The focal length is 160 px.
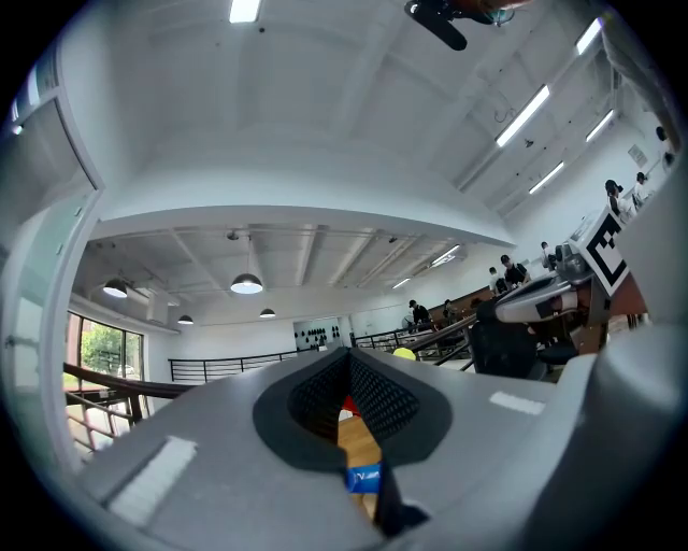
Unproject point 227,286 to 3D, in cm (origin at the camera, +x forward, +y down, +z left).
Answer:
(483.7, 55.3, 407.0)

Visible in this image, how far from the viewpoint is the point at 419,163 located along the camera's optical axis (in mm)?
2494

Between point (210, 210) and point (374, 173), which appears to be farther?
point (374, 173)

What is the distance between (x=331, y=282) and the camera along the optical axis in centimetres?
676.0

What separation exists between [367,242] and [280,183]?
3.258 metres

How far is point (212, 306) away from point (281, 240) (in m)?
4.149

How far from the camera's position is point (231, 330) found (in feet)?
16.392

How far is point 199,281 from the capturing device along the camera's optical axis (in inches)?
159.19

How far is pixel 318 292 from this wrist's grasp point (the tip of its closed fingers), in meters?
6.864

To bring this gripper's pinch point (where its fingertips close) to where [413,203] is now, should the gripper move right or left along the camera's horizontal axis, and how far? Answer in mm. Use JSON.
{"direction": "right", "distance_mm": 821}

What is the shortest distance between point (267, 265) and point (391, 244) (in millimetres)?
3897

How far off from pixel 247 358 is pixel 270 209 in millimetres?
5879

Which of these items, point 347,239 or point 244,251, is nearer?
point 244,251

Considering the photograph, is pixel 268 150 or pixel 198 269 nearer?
pixel 268 150

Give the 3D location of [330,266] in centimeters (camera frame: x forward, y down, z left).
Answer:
(572.3, -16.0, 53.3)

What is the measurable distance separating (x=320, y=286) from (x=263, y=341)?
3.174 m

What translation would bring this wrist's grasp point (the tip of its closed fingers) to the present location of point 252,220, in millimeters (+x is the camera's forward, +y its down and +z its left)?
(1050, -460, 756)

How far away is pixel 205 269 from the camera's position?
343.6cm

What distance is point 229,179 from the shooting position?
1091 millimetres

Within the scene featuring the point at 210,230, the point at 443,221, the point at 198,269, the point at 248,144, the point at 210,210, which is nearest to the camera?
the point at 210,210

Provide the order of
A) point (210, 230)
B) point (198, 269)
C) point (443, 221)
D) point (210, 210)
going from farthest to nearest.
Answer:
point (198, 269) > point (210, 230) > point (443, 221) > point (210, 210)

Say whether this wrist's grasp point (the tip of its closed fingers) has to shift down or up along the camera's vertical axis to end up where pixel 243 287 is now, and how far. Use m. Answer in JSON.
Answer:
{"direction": "down", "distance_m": 0.216}

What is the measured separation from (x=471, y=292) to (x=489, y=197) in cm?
338.0

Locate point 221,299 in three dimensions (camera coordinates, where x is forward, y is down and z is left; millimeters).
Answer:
(5217, 1100, 4684)

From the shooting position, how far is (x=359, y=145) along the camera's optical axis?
2045 mm

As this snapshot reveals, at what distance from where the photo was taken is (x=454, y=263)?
5.640m

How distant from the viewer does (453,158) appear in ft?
7.862
